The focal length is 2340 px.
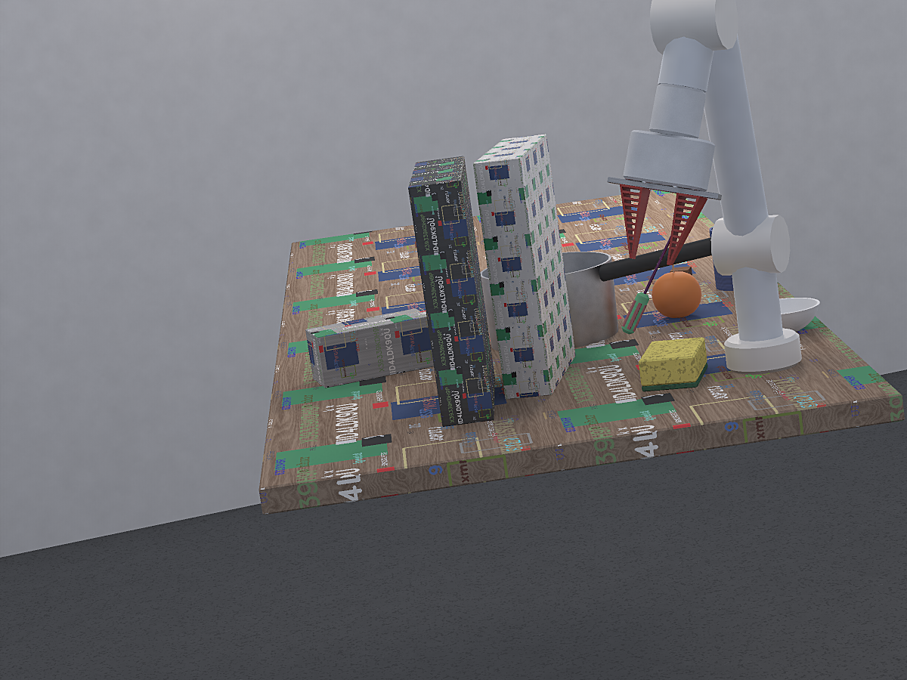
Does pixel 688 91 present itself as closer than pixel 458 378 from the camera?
Yes

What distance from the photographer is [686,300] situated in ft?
9.797

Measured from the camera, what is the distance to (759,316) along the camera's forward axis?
2646 mm

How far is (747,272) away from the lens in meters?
2.638

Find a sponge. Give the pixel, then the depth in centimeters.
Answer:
(673,364), 262.4 centimeters

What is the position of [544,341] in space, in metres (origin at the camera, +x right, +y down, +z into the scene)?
(0.104, 0.001, 2.674)

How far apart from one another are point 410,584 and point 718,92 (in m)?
2.698

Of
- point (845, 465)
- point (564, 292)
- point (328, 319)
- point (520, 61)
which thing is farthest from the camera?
point (520, 61)

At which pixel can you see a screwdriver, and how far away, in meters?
[640,302], 2.393 meters

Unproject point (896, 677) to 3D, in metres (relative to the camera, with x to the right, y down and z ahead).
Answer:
(0.791, 0.602, 4.169)

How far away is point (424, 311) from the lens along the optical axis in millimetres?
2950

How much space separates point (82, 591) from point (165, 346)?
2.371 feet

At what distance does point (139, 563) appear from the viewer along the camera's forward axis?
18.326 ft

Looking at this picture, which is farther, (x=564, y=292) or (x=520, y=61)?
(x=520, y=61)

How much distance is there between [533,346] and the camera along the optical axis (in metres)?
2.678

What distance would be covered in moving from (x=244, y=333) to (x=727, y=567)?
1551 millimetres

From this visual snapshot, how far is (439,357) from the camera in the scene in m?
2.592

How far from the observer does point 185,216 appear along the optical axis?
5.808 metres

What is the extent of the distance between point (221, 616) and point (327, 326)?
2251 mm
